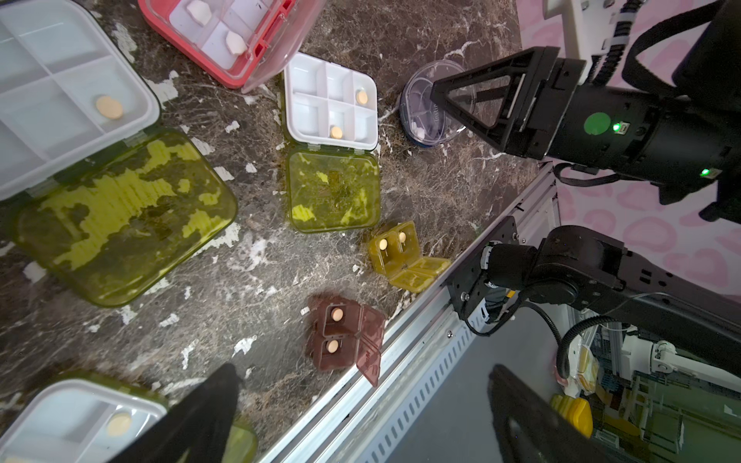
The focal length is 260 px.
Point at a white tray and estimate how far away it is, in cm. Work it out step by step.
Pixel: (322, 85)
Endpoints: (326, 144), (336, 64)
Apparent size = √((336 − 326)² + (144 − 64)²) = 81 px
True size ≈ 6.7 cm
Distance from the camera = focal length × true size / apparent size = 260 × 6.7 / 81 = 21.5 cm
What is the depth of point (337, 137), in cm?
23.4
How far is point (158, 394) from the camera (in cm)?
17.5
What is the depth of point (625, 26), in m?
0.189
